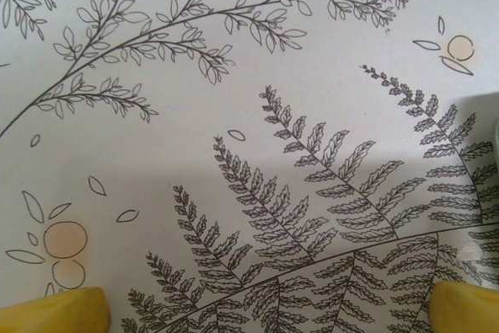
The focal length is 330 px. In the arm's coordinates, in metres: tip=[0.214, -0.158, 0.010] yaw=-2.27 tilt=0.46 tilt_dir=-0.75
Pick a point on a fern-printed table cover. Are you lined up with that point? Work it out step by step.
Fern-printed table cover: pixel (243, 102)
Spot straight below the gripper: (268, 297)
Error right in the image ≈ -0.007 m
Error up in the image ≈ 0.056 m
Image right, in the arm's axes = (cos(yaw), sin(yaw)) = (cos(-2.27), sin(-2.27)) = (-0.644, -0.765)
Image up, in the arm's axes = (-sin(yaw), cos(yaw)) = (0.765, -0.644)
Move = error right × image right + error up × image up = -0.007 × (-0.644, -0.765) + 0.056 × (0.765, -0.644) = (0.047, -0.031) m
Target = tip + move = (0.214, -0.158) + (0.047, -0.031) = (0.261, -0.189) m
Distance to move = √(0.047² + (-0.031)²) = 0.056 m
Lined up (within 0.02 m)? 0.056 ≥ 0.02, so no
